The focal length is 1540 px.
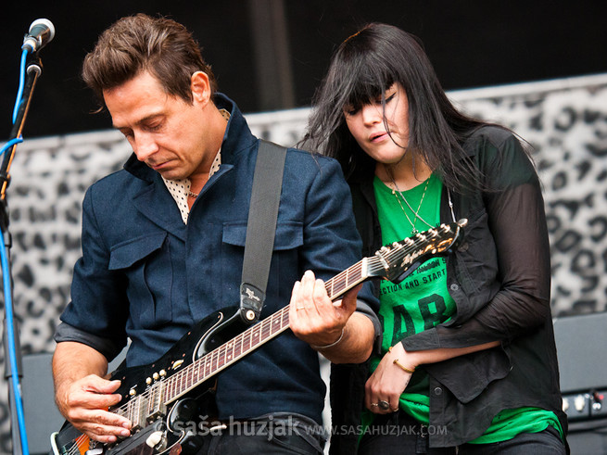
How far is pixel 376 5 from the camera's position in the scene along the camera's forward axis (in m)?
8.65

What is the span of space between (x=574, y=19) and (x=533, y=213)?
4055mm

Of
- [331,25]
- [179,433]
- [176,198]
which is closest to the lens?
[179,433]

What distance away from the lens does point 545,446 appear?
455 cm

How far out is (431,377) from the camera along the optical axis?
15.8ft

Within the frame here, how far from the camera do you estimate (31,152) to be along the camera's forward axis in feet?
30.7

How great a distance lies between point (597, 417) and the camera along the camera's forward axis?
6574mm

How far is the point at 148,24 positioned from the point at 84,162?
14.3 feet

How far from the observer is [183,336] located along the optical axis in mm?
4706

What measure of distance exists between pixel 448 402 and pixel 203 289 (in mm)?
834

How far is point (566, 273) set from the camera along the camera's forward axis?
29.1 ft

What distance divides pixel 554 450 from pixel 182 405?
3.64 feet

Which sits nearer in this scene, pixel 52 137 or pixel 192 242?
pixel 192 242

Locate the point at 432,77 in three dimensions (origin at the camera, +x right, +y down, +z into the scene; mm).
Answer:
(438, -510, 5236)

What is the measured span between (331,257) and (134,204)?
88 cm

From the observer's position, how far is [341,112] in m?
5.21

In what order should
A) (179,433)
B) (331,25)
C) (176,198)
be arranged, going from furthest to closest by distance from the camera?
1. (331,25)
2. (176,198)
3. (179,433)

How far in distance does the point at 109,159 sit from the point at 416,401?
187 inches

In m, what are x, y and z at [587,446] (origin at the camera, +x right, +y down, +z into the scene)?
(1.20, 0.93, 6.52)

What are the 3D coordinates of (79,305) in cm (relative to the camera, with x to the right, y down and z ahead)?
(-78, 27, 538)

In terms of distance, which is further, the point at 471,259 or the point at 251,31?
the point at 251,31

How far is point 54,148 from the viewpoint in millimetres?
9300
